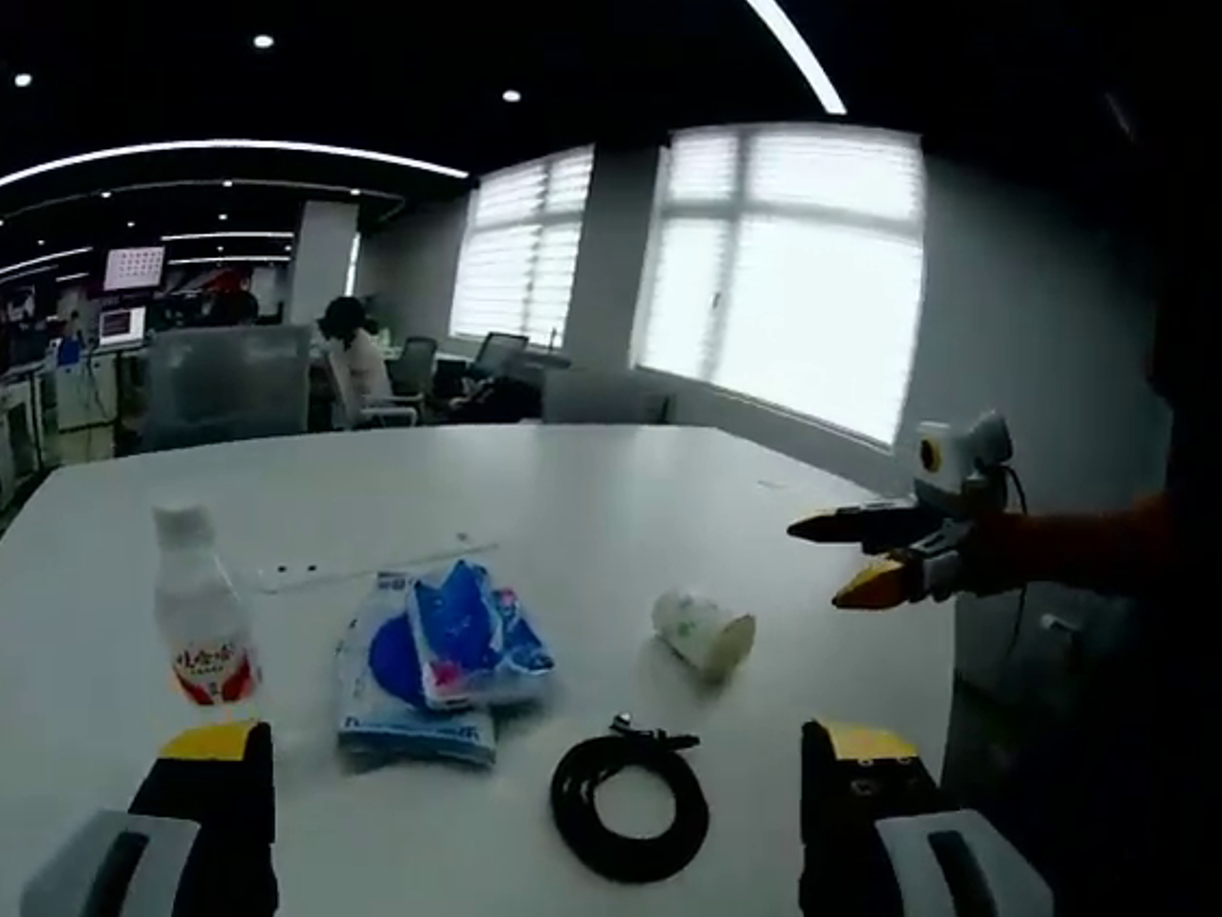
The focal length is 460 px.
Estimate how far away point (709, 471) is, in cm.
97.8
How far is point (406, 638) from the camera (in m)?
0.358
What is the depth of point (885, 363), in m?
1.765
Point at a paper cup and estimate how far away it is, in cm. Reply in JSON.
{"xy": [716, 636], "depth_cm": 37.2}
